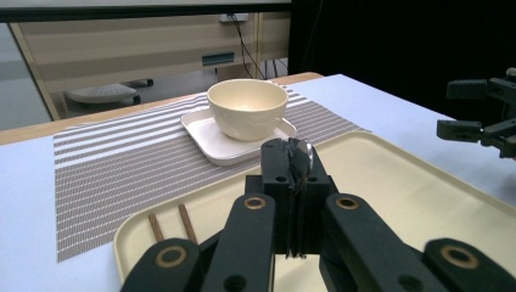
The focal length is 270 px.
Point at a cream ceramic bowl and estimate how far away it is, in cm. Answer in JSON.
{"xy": [247, 100], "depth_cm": 44.6}
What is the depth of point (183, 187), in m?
0.318
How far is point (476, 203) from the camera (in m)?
0.308
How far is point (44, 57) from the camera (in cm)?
115.9
